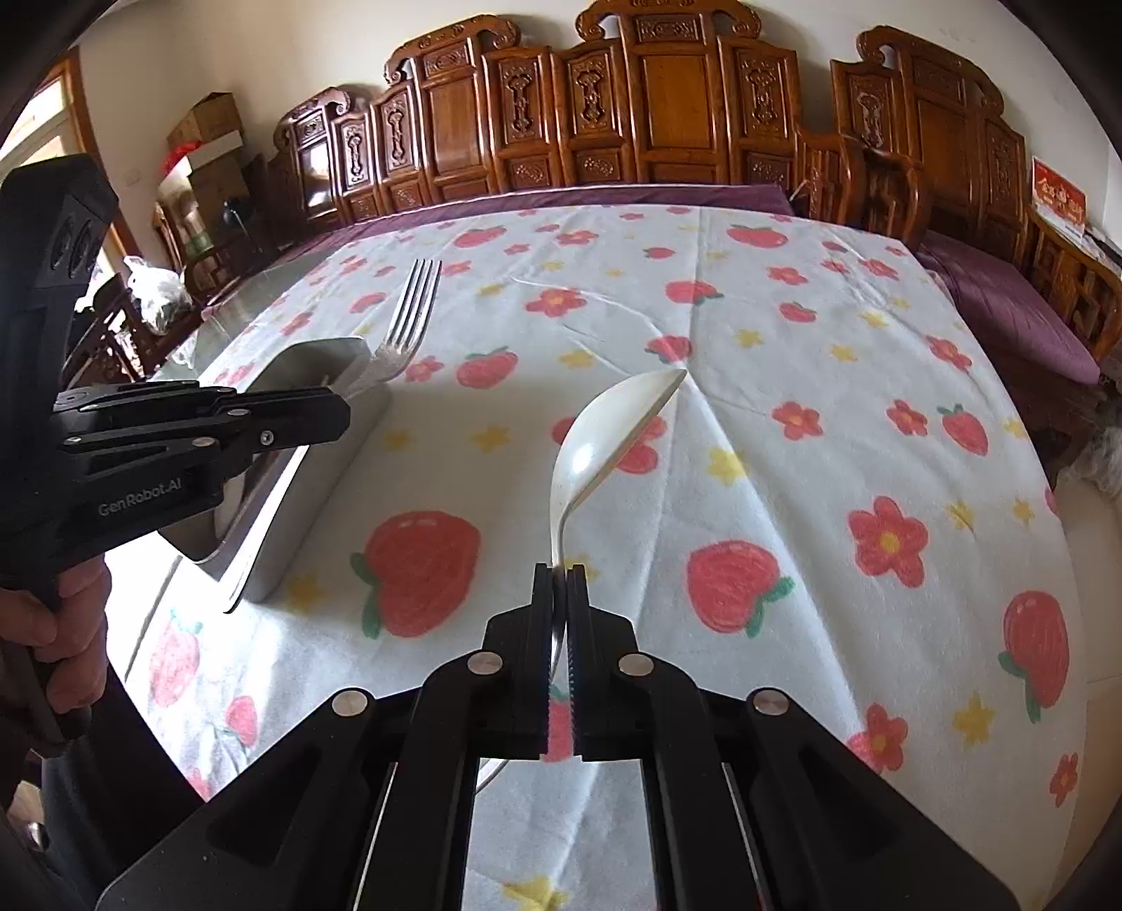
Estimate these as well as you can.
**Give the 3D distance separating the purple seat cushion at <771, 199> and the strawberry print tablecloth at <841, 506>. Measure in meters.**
0.978

